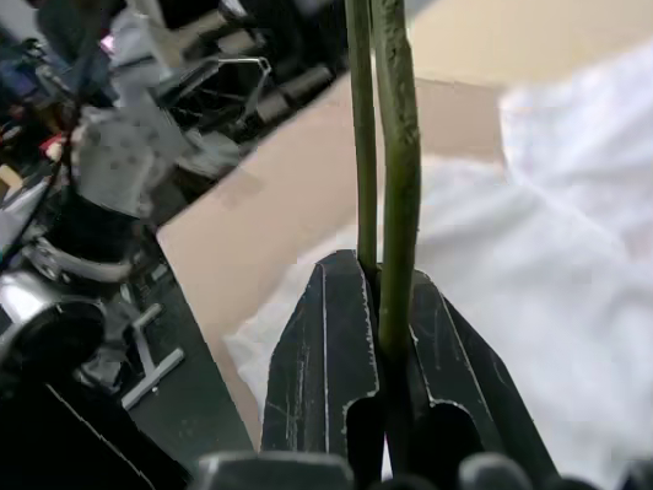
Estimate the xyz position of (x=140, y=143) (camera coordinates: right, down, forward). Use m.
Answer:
(-0.116, -0.064, 0.305)

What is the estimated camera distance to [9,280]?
0.32m

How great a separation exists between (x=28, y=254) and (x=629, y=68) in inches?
18.27

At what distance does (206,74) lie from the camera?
0.26 m

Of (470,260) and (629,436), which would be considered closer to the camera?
(629,436)

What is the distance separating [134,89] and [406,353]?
279 mm

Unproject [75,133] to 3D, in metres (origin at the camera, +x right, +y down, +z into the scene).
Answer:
(-0.152, -0.068, 0.296)

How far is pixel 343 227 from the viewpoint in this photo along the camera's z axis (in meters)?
0.46

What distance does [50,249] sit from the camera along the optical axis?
320 millimetres

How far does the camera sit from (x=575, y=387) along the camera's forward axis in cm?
23.1

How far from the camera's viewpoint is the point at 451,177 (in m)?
0.40

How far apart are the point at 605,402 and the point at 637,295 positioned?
0.194ft

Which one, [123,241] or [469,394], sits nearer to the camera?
[469,394]

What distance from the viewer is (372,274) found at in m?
0.08

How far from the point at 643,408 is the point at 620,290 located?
6.5cm

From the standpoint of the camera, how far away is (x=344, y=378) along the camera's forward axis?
60 millimetres

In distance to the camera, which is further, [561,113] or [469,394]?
[561,113]

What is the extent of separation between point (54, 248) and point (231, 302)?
0.18 metres

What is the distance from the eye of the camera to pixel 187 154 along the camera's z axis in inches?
12.54

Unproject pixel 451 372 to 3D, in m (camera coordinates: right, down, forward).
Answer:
(0.016, 0.016, 0.063)

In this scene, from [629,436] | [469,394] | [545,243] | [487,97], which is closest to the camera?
[469,394]

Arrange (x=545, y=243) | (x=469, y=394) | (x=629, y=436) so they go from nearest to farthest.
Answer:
(x=469, y=394) → (x=629, y=436) → (x=545, y=243)

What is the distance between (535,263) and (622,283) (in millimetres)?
53
